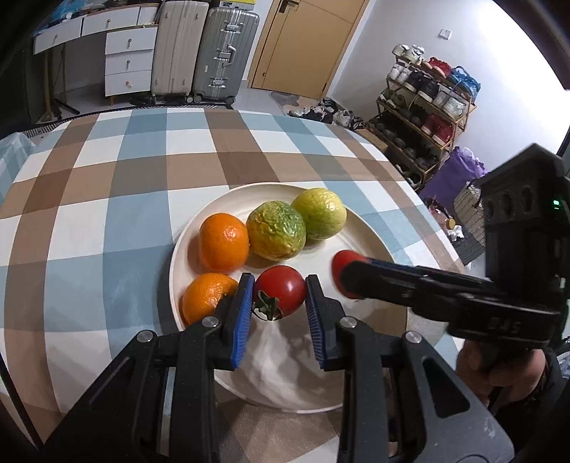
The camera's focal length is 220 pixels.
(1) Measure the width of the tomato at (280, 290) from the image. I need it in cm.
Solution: 2.8 cm
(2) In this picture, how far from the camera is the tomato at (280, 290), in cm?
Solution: 11.1 cm
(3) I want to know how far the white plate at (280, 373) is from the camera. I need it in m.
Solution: 0.126 m
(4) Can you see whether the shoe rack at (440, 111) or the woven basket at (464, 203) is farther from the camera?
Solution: the shoe rack
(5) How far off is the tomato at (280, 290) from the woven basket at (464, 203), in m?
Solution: 1.134 m
